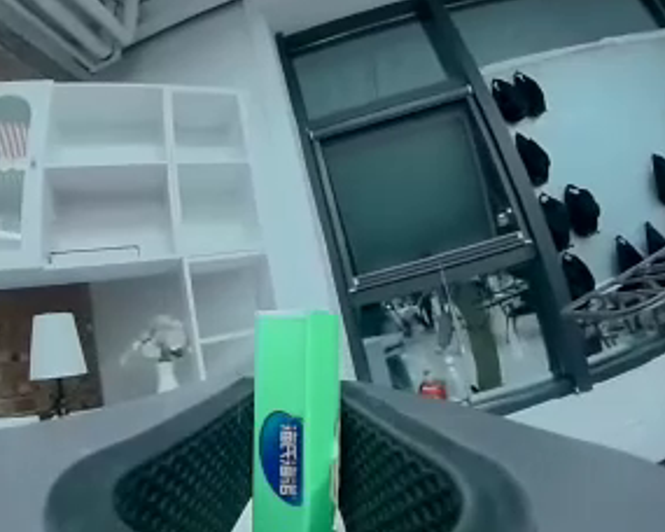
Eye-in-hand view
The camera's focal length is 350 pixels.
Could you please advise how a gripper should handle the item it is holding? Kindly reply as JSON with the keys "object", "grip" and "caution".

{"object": "green box with a blue oval label", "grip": "hold it by its opposite sides with light, even pressure", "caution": "avoid squeezing hard, as the box may crush or crease"}

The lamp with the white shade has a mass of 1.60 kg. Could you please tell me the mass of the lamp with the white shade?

The lamp with the white shade has a mass of 1.60 kg.

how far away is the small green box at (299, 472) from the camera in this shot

0.09 meters

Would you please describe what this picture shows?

A gripper holds a green box with a blue label in a room with white shelves, a lamp, a vase of white flowers and a large dark-framed window, with several black objects on the pale wall beyond it.

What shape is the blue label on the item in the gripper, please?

Oval.

